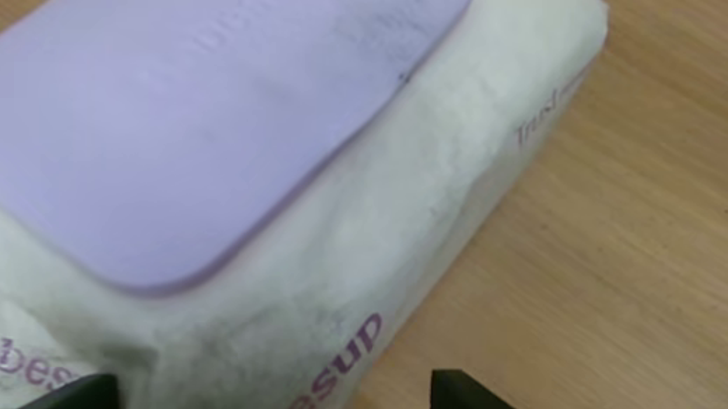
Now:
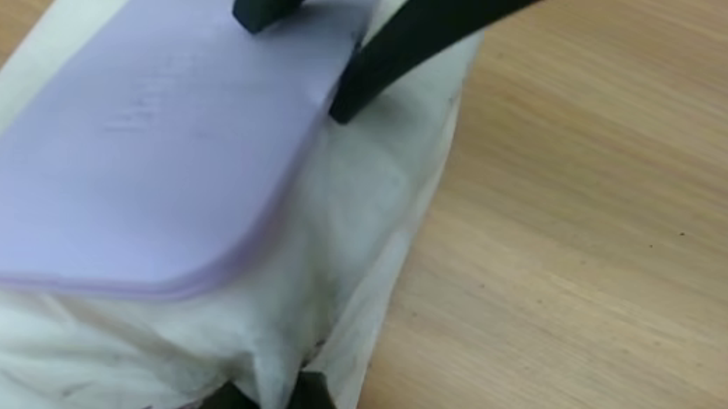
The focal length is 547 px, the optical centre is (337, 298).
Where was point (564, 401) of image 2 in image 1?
[609, 348]
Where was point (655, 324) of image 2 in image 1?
[717, 289]
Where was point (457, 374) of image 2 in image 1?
[507, 307]
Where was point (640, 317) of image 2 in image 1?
[702, 280]
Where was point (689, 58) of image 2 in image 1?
out of view
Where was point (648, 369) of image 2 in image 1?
[700, 330]
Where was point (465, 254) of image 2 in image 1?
[534, 195]
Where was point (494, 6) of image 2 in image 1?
moved
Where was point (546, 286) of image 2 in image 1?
[610, 237]
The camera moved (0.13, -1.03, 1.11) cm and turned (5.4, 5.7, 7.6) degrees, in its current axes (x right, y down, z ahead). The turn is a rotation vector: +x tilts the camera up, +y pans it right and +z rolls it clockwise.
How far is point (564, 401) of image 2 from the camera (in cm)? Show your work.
Same point in image 1: (609, 348)
Lens distortion: small
Without the rotation = (609, 348) rotated by (-5.4, -5.7, -7.6) degrees = (554, 365)
Parallax in y = 365 − 401 = -36 px
Pixels from centre = 365 − 298 = 67 px
Depth = (focal length × move down − pixels from centre × move ahead) / parallax = (547 × (-1.03) − 67 × 1.11) / (-36) = (-563.41 − 74.37) / (-36) = -637.78 / (-36) = 17.7 cm
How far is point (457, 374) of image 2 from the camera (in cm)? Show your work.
Same point in image 1: (507, 307)
Lens distortion: small
Without the rotation = (507, 307) rotated by (-5.4, -5.7, -7.6) degrees = (453, 339)
Parallax in y = 339 − 374 = -35 px
Pixels from centre = 339 − 298 = 41 px
Depth = (focal length × move down − pixels from centre × move ahead) / parallax = (547 × (-1.03) − 41 × 1.11) / (-35) = (-563.41 − 45.51) / (-35) = -608.92 / (-35) = 17.4 cm
